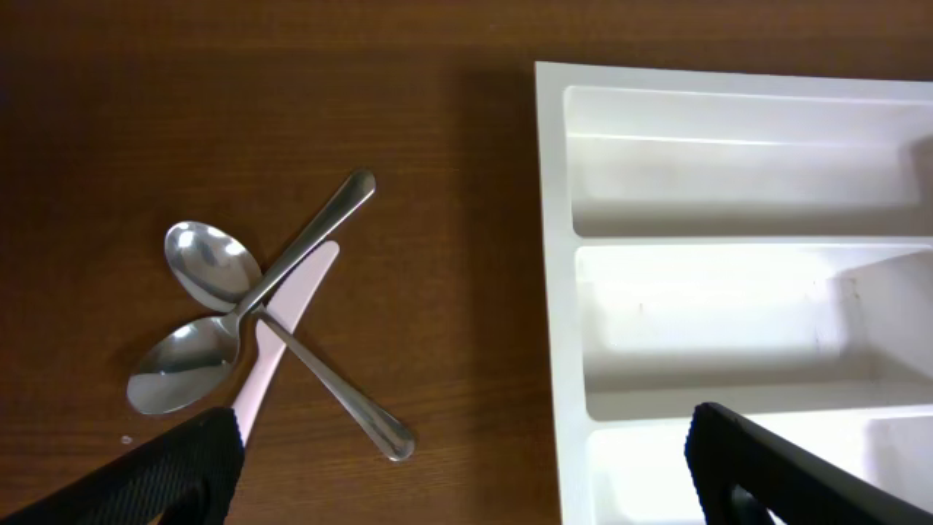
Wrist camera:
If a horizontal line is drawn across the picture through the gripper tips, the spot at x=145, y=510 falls below it.
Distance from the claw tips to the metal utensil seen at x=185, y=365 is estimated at 9.2 inches.
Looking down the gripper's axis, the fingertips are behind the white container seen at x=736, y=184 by 10.5 inches.
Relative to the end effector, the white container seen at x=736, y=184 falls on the right.
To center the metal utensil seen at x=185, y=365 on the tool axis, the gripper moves 6.3 inches to the left and 3.8 inches down.
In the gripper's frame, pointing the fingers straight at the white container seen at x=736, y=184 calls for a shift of 7.8 inches to the right and 1.1 inches down.
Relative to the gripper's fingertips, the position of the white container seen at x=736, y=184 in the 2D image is higher.
